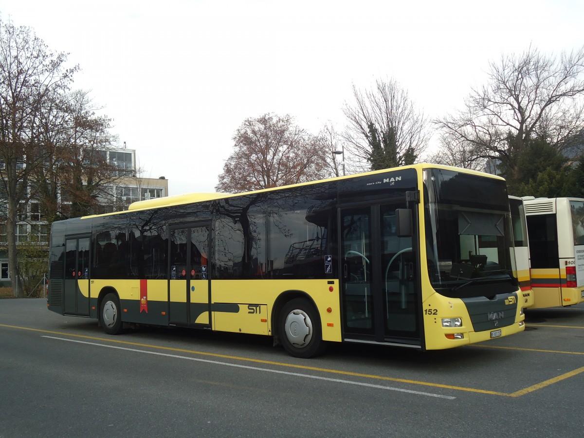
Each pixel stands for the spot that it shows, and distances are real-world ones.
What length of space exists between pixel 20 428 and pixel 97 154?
101 feet

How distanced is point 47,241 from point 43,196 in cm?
486

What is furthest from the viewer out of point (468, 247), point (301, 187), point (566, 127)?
point (566, 127)

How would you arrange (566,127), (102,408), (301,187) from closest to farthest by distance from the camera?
1. (102,408)
2. (301,187)
3. (566,127)

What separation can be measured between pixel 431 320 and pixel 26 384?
5.87 metres

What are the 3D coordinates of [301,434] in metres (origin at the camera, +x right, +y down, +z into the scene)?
(0.09, 2.03, 4.92)

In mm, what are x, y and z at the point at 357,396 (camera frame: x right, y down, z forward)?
(793, 2134, 6281)

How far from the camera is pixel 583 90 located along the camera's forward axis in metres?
34.7

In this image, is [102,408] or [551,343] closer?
[102,408]

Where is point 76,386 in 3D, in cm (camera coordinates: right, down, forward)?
(-302, 234, 732)

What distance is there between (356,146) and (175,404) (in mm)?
27450

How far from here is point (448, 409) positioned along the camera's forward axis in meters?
5.62

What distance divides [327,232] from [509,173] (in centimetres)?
3313

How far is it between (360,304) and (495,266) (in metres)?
2.20

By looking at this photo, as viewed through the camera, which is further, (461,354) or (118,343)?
(118,343)

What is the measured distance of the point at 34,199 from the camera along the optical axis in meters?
34.2

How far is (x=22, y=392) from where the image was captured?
7.11 metres

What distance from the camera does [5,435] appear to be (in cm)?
529

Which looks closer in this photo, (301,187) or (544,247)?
(301,187)

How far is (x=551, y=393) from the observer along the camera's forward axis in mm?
6145

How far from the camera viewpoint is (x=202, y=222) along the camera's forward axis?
10812 mm

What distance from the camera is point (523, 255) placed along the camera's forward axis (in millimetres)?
12422

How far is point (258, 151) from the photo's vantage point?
46875 millimetres
